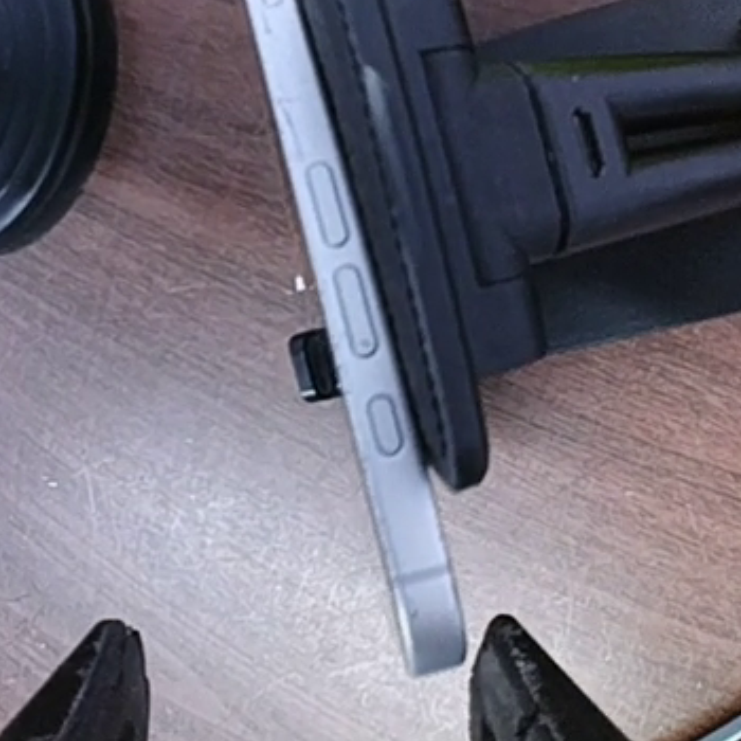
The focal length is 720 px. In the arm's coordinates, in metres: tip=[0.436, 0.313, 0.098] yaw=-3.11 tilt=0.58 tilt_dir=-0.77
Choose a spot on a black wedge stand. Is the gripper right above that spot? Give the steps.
Black wedge stand: at (629, 168)
Spot straight below the gripper: (446, 490)
Offset right in the image ≈ 0.041 m
Offset up in the image ≈ 0.067 m
Image right, in the arm's axes = (cos(yaw), sin(yaw)) = (cos(-3.11), sin(-3.11)) = (-1.000, -0.032)
Image up, in the arm's axes = (-sin(yaw), cos(yaw)) = (0.032, -1.000)
Move = offset right × image right + offset up × image up = 0.041 × (-1.000, -0.032) + 0.067 × (0.032, -1.000) = (-0.039, -0.068) m
Target = tip + move = (0.436, 0.313) + (-0.039, -0.068) = (0.397, 0.245) m
Distance to move = √((-0.039)² + (-0.068)²) = 0.078 m
Lined up (within 0.02 m)? 0.078 ≥ 0.02, so no
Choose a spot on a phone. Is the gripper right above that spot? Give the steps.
Phone: at (394, 466)
Spot straight below the gripper: (446, 490)
Offset right in the image ≈ 0.014 m (as if seen from straight overhead; perspective puts the point's pixel left of the landing spot)
Offset up in the image ≈ 0.032 m
Image right, in the arm's axes = (cos(yaw), sin(yaw)) = (cos(-3.11), sin(-3.11)) = (-1.000, -0.032)
Image up, in the arm's axes = (-sin(yaw), cos(yaw)) = (0.032, -1.000)
Move = offset right × image right + offset up × image up = 0.014 × (-1.000, -0.032) + 0.032 × (0.032, -1.000) = (-0.013, -0.032) m
Target = tip + move = (0.436, 0.313) + (-0.013, -0.032) = (0.423, 0.281) m
Distance to move = √((-0.013)² + (-0.032)²) = 0.035 m
Lined up (within 0.02 m)? 0.035 ≥ 0.02, so no
